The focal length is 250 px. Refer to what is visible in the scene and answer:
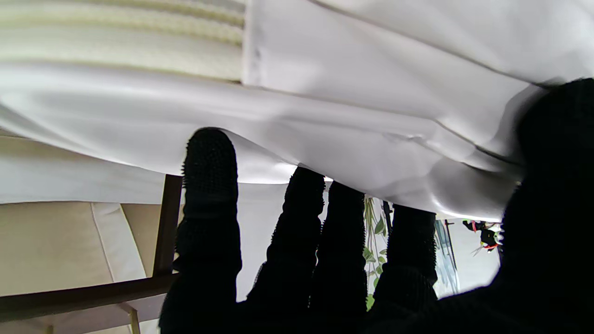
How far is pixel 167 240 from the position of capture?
0.719 ft

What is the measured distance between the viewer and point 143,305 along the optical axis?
0.638 feet

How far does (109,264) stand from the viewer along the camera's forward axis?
0.333 metres

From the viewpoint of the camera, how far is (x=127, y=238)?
356 millimetres

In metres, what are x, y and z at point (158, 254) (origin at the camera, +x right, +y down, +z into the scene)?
(-0.124, 0.077, 0.216)

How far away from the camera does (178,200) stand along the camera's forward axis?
0.230 m

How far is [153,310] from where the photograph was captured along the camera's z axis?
0.205 metres

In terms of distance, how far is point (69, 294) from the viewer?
16.6 cm

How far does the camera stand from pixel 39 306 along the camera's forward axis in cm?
15.1

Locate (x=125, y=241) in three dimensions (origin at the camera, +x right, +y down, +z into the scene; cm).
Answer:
(-24.8, 10.9, 35.3)

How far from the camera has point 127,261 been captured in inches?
13.69
